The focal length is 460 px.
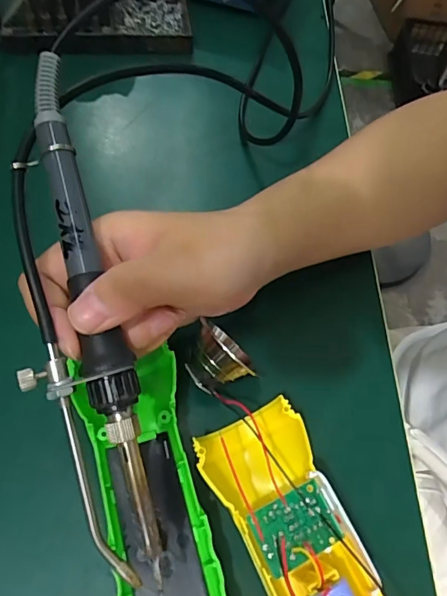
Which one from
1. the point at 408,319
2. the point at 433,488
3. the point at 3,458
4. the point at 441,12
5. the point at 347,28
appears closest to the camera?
the point at 3,458

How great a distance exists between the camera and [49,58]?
18.6 centimetres

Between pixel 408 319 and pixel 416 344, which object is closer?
pixel 416 344

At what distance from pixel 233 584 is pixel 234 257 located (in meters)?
0.15

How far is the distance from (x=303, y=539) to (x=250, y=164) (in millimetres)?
250

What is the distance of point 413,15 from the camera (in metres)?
1.61

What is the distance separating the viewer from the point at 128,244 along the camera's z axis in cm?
19.3

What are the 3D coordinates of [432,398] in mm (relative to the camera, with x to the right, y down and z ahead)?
(149, 71, 338)

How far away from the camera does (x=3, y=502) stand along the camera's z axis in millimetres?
217

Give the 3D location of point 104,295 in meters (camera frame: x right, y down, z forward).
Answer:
(-0.043, -0.001, 0.164)

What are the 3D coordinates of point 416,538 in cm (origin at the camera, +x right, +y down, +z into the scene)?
(9.2, 11.4, 22.8)

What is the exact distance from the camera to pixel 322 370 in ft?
0.87

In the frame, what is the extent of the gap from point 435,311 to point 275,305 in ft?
3.33

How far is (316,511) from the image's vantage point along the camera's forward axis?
8.05 inches

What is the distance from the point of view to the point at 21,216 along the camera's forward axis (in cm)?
18.0

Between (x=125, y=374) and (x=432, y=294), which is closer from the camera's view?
(x=125, y=374)

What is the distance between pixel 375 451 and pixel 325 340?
65 mm

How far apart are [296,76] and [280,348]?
15.4 cm

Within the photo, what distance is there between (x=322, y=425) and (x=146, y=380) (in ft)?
0.31

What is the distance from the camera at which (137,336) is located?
0.624 feet

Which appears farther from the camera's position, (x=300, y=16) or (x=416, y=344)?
(x=300, y=16)

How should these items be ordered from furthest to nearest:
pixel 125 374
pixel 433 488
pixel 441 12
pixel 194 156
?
1. pixel 441 12
2. pixel 194 156
3. pixel 433 488
4. pixel 125 374

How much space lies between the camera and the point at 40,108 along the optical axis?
7.24 inches
